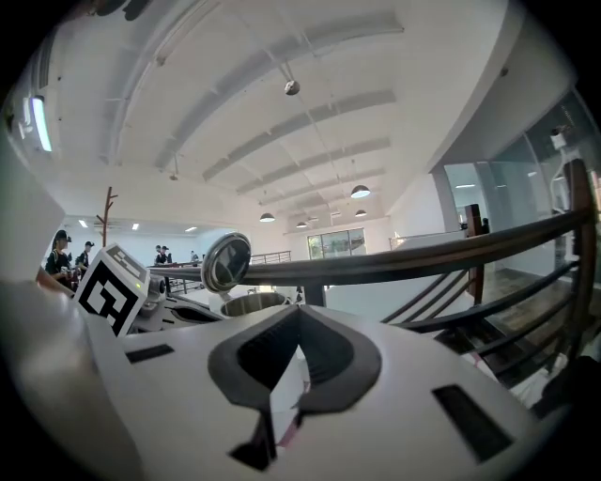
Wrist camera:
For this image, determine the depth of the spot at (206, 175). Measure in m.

3.90 meters.

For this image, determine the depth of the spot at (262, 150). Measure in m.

3.43 meters.

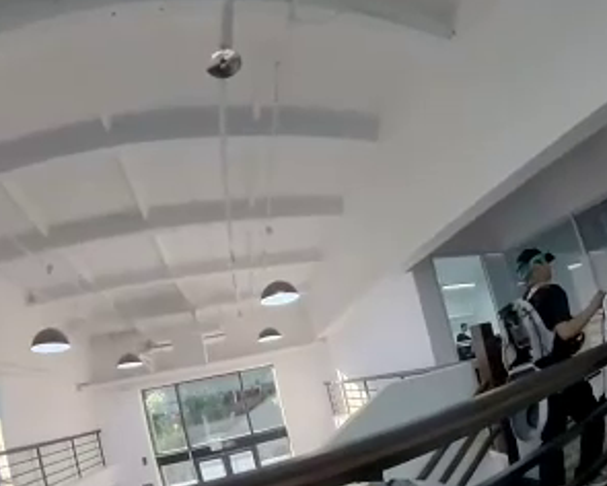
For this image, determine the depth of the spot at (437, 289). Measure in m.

3.49 meters.

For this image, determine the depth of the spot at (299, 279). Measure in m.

6.56 meters.

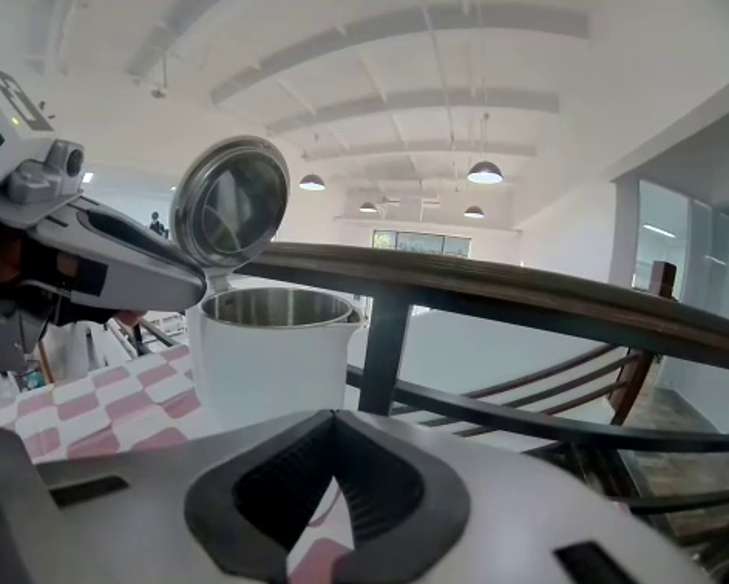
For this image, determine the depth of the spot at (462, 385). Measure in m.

1.80 meters.

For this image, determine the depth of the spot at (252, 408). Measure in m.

0.15 meters.

